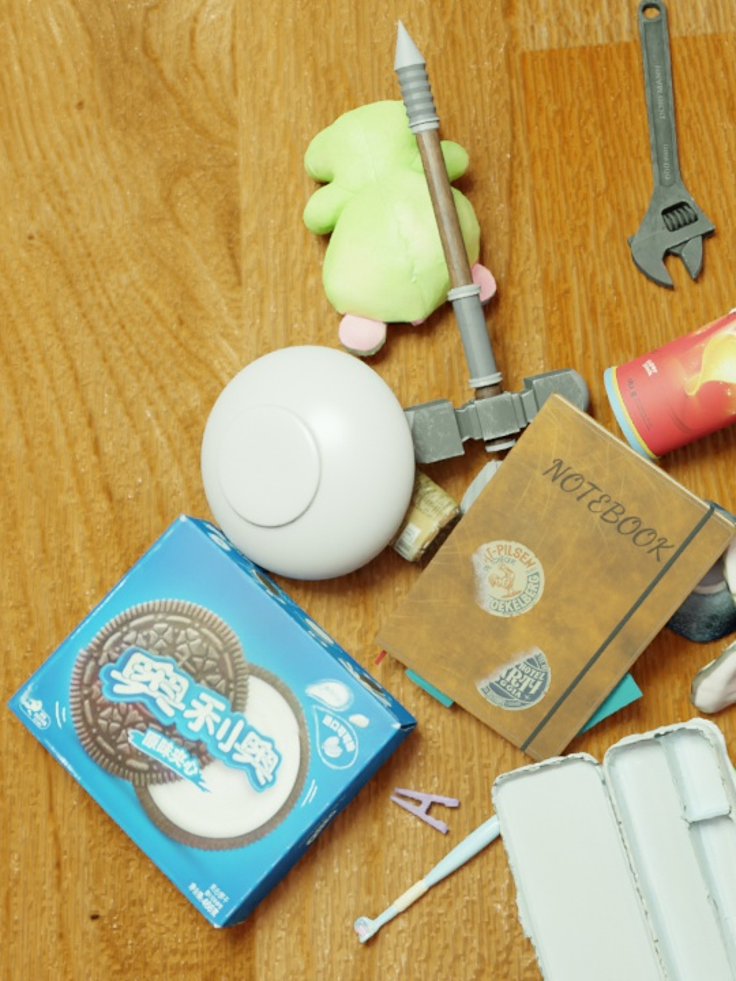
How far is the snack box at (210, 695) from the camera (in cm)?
92.8
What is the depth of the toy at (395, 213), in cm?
100.9
